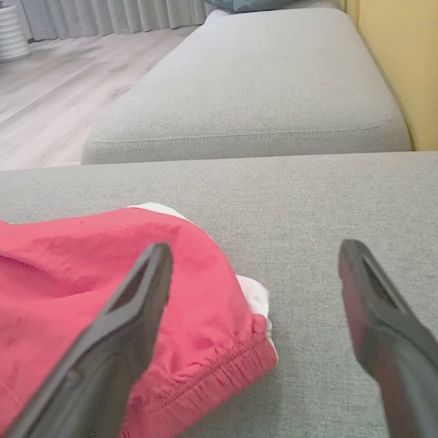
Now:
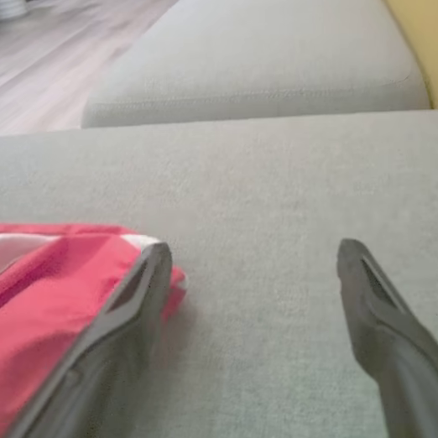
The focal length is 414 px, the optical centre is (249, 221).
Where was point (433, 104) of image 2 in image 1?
[414, 146]
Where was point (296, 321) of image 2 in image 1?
[281, 343]
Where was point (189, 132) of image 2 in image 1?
[184, 169]
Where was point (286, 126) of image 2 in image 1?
[275, 164]
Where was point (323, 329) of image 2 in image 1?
[306, 350]
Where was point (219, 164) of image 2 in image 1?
[212, 199]
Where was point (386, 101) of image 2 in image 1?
[370, 143]
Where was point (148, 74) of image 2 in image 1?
[146, 114]
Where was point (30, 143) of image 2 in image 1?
[33, 178]
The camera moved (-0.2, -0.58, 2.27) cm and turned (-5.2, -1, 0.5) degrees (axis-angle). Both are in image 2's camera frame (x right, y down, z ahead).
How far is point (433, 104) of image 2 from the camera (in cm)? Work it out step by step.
In image 1: (414, 146)
Lens distortion: small
With the camera's turn undone = (414, 146) rotated by (5.2, 1, -0.5) degrees = (425, 104)
Shift in x = 425 − 433 = -8 px, too small to triangulate
Depth ≈ 62.4 cm
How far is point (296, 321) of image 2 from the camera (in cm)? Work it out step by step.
In image 1: (281, 343)
Lens distortion: small
With the camera's turn undone = (281, 343) rotated by (5.2, 1, -0.5) degrees = (288, 303)
Shift in y = 303 − 321 = -18 px
Pixels from centre = 303 − 221 = 82 px
Depth = (focal length × move down − pixels from centre × move ahead) / shift = (414 × (-0.58) − 82 × 2.27) / (-18) = (-240.12 − 186.14) / (-18) = -426.26 / (-18) = 23.7 cm
